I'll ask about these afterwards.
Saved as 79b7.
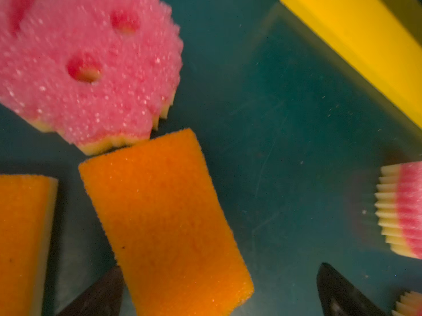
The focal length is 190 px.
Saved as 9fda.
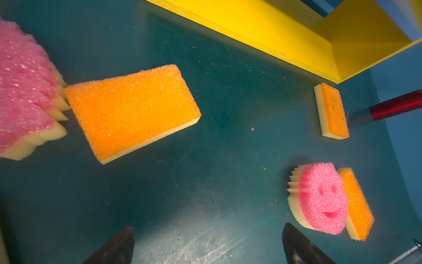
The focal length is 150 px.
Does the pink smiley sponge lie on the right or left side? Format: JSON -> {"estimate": "right"}
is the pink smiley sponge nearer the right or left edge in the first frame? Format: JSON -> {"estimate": "right"}
